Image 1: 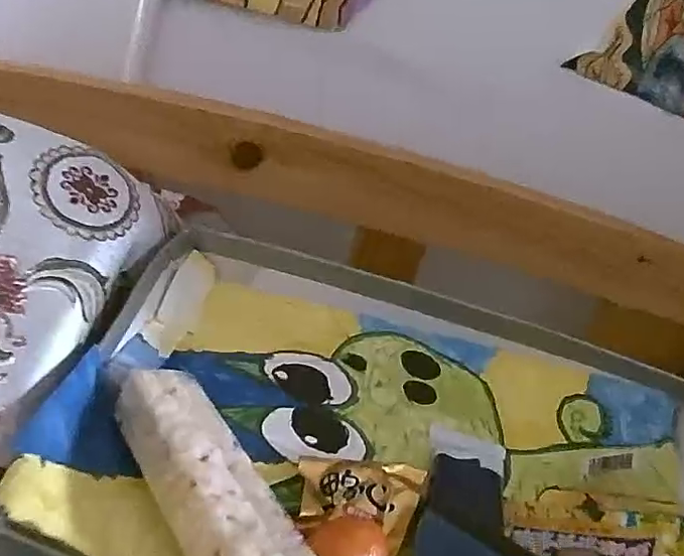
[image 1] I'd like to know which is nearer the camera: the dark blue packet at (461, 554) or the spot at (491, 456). The dark blue packet at (461, 554).
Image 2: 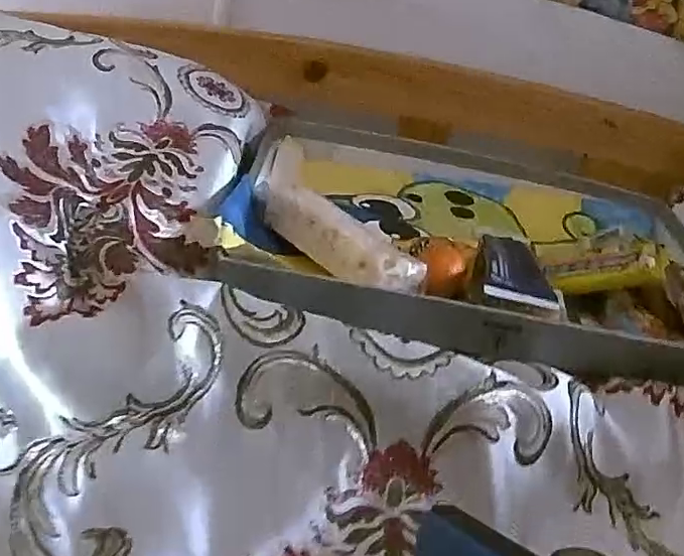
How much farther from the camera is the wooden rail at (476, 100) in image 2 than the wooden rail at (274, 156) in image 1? 196 millimeters.
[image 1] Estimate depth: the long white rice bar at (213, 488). 287 millimeters.
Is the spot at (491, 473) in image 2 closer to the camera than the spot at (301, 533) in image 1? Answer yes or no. No.
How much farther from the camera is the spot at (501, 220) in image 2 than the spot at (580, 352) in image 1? 135 millimeters.
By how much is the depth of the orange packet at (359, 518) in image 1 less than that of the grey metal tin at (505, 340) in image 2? 132 millimeters.
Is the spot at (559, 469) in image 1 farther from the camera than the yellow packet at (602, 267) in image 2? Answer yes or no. No.
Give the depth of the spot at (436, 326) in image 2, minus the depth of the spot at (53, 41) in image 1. -77 millimeters.
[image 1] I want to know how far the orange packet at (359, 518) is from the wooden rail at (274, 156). 259 millimeters.
